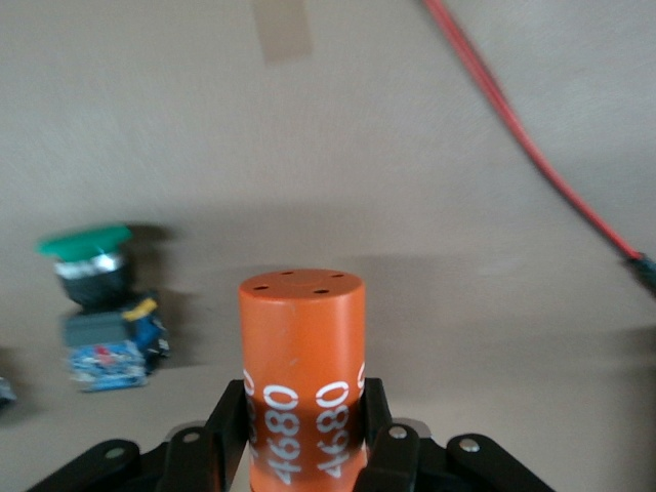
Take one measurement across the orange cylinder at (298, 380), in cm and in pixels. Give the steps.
True size ≈ 4.1 cm
Edges: (244, 380), (363, 380)
Size in the image = 363 - 244 = 119 px
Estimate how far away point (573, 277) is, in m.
0.20
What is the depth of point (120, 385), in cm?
19.4
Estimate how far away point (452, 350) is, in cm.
20.7
